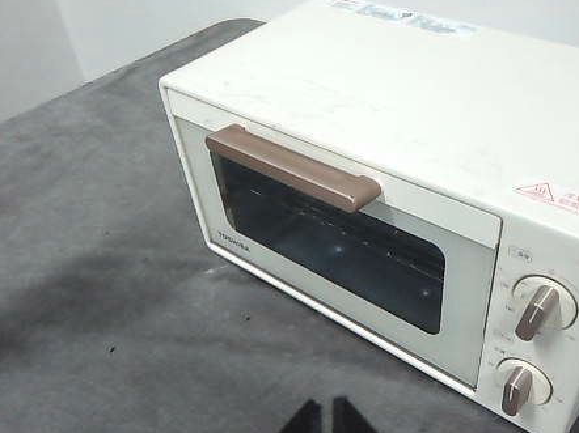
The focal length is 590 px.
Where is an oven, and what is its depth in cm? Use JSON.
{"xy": [444, 187], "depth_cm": 33.2}
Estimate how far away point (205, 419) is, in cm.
46.8
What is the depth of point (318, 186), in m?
0.368
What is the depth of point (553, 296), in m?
0.316
